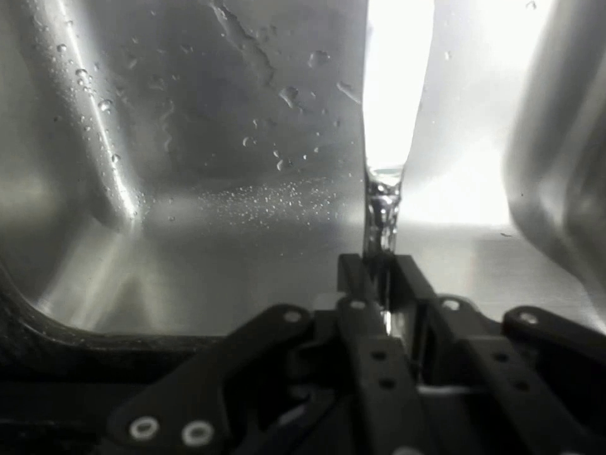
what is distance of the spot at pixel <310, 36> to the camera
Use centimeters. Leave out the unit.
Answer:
29.8
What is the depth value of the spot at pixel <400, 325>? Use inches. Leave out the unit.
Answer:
6.2
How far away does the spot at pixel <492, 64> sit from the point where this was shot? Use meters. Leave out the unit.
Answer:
0.303
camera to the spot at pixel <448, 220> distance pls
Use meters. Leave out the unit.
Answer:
0.370
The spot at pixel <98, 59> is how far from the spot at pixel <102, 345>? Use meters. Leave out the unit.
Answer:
0.187
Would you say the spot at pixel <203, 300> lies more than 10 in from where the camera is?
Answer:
yes
